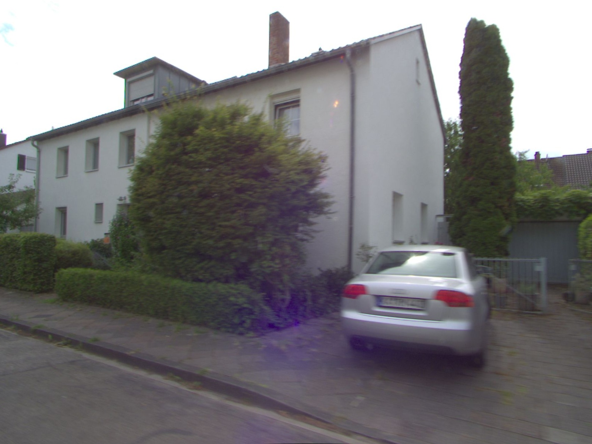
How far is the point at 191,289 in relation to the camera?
20.3 feet

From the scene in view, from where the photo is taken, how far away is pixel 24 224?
16.1 m

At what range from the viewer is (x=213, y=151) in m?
6.55

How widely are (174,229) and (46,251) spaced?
562 cm

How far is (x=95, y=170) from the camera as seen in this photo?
609 inches

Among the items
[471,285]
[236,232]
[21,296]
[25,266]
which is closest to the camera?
[471,285]

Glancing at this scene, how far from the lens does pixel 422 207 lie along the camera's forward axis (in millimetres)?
14002

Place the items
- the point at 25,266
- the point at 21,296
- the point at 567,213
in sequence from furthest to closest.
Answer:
the point at 567,213 → the point at 25,266 → the point at 21,296

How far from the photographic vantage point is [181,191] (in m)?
6.41

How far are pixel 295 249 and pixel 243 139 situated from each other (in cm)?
210

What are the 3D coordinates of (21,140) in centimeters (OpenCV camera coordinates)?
(-2146, -610, 2915)

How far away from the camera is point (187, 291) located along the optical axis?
6.23m

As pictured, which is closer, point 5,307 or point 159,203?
point 159,203

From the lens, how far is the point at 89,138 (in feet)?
52.0

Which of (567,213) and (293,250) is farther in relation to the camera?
(567,213)

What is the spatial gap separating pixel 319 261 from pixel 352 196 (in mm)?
1883

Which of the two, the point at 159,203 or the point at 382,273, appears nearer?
the point at 382,273

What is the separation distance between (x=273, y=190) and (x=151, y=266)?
4259mm

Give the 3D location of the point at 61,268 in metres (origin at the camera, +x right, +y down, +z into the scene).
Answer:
(-5.58, 1.08, 8.81)

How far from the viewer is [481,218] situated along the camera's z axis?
11042mm

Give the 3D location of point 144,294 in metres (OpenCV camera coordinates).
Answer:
(-2.87, 1.32, 6.94)

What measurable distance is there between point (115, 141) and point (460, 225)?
13.3 meters

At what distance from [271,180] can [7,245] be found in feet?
29.6
